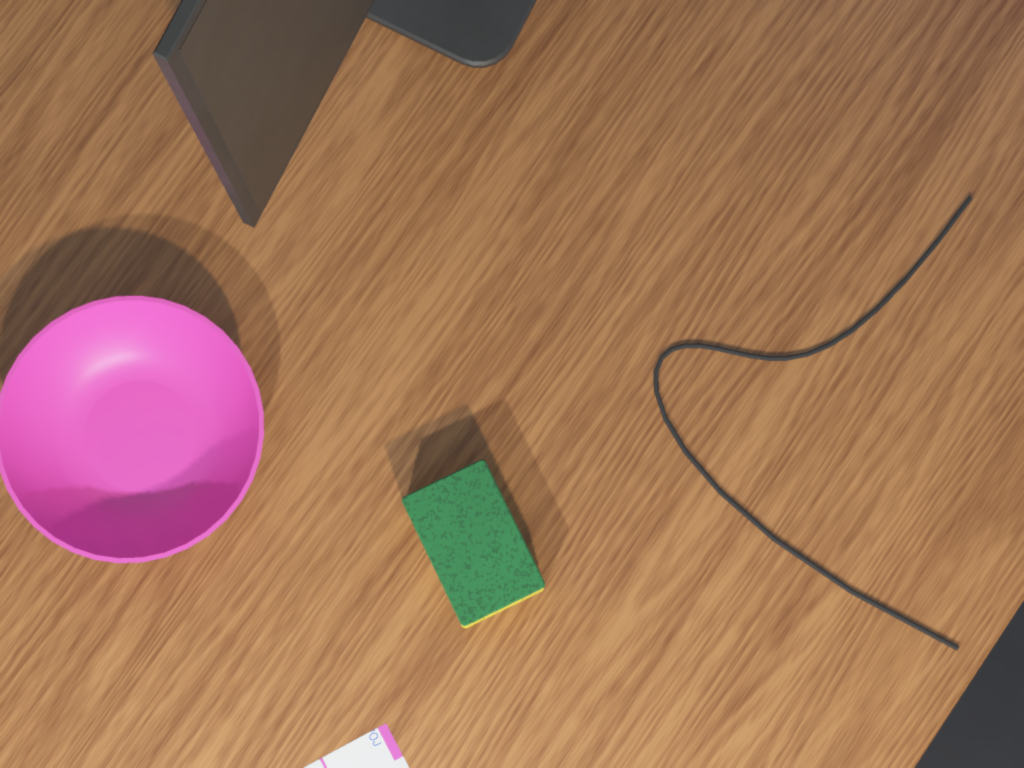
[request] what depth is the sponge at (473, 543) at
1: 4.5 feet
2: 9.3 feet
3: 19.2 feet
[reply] 1: 4.5 feet
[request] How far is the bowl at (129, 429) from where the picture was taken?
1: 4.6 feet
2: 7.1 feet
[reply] 1: 4.6 feet
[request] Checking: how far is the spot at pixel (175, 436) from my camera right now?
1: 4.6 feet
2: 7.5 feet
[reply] 1: 4.6 feet
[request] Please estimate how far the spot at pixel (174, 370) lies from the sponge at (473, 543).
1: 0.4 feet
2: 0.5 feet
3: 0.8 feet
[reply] 3: 0.8 feet
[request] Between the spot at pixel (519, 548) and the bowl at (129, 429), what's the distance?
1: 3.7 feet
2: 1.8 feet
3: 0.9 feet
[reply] 3: 0.9 feet
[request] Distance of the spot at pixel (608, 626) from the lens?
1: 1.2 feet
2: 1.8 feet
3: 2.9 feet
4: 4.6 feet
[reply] 4: 4.6 feet
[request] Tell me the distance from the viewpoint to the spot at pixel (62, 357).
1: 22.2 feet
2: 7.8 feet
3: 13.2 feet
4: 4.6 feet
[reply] 4: 4.6 feet
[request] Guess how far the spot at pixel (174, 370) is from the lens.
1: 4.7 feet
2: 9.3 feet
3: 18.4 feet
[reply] 1: 4.7 feet
